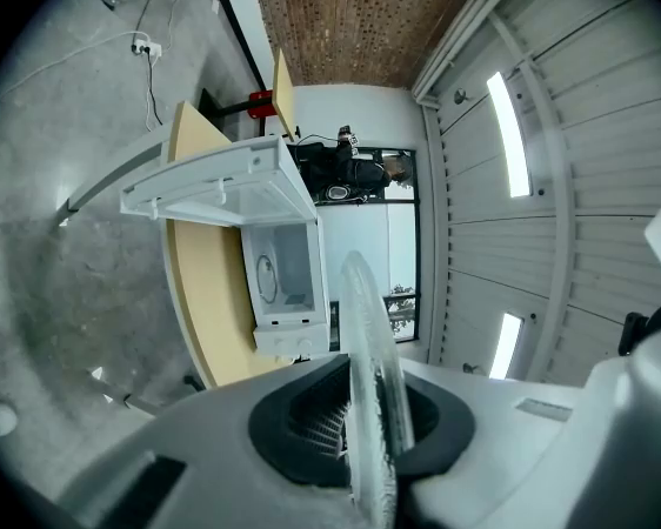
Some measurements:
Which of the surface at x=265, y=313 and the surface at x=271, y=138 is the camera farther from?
The surface at x=265, y=313

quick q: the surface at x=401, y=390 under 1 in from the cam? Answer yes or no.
No

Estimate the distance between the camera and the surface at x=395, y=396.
2.7 in

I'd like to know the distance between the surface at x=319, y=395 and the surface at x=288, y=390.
0.7 in

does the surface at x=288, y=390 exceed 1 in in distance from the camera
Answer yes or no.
Yes

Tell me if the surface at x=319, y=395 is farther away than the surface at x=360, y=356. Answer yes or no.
No

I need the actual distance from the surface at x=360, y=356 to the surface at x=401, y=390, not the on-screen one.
1.2 in

